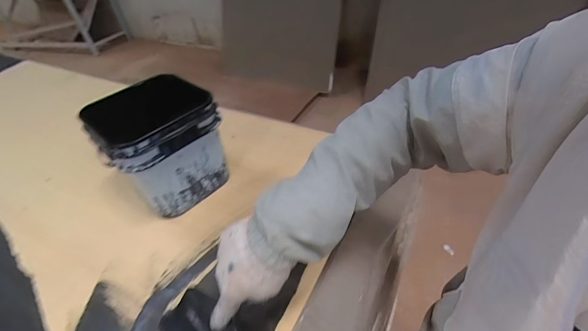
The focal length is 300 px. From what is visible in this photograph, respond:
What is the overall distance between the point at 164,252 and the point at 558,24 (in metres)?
0.622

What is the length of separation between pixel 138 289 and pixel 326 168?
0.397 m

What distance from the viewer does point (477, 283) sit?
0.334 meters

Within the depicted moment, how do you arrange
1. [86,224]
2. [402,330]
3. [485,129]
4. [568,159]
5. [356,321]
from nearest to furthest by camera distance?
[568,159]
[485,129]
[356,321]
[86,224]
[402,330]

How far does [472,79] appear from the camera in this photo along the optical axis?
30.8 cm

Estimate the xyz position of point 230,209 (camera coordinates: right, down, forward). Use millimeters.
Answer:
(-130, 90, 622)

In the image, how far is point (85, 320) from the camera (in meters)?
0.477

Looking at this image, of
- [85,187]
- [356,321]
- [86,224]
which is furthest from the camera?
[85,187]

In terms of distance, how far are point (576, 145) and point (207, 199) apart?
0.573m

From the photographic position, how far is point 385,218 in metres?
0.562

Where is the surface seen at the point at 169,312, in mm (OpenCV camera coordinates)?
(-196, 231, 477)

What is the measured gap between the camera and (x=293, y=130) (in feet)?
2.538

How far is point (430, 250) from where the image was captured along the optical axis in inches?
60.06

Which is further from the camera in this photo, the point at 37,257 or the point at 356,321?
the point at 37,257

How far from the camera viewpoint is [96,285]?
1.688ft

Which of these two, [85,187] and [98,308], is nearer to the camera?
[98,308]

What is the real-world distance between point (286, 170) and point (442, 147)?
1.301 feet

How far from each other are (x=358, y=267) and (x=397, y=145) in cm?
23.6

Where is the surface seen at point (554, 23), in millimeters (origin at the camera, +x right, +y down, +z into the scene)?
(231, -126, 268)

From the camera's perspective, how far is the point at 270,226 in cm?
33.7

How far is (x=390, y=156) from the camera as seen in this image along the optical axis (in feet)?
1.202

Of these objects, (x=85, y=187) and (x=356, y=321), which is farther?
(x=85, y=187)

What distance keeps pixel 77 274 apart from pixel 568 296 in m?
0.663
